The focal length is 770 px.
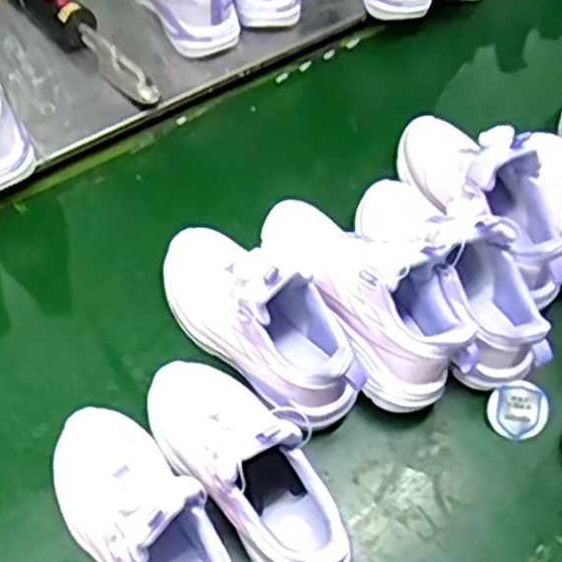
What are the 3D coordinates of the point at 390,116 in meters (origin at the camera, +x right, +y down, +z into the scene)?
(0.122, -0.183, 0.875)

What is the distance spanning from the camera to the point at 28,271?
71.5cm

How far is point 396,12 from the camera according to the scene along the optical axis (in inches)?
34.87

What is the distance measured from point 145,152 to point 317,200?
0.19 meters

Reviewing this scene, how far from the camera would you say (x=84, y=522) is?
1.834 feet

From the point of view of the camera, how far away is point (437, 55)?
3.013 feet

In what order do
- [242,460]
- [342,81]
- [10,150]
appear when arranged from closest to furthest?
[242,460], [10,150], [342,81]

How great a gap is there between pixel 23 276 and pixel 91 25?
0.28 m

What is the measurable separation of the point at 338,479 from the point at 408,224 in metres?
0.24

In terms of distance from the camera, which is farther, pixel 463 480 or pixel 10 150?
pixel 10 150

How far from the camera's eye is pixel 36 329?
0.69 meters

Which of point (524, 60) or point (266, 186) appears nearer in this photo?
point (266, 186)

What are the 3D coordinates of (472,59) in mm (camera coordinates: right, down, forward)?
(223, -257, 918)

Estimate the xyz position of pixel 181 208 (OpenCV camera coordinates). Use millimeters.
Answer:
(-99, -72, 775)

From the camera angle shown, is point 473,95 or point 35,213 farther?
point 473,95

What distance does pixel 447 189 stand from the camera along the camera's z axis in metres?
0.73

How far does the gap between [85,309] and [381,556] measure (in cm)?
33.8

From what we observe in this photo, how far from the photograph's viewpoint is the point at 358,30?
914mm

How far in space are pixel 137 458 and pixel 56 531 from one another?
96mm

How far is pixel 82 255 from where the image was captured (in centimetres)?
72.7

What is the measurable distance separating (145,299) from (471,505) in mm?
338

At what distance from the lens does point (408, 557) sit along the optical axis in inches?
23.57

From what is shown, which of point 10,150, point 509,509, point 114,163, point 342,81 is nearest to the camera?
point 509,509
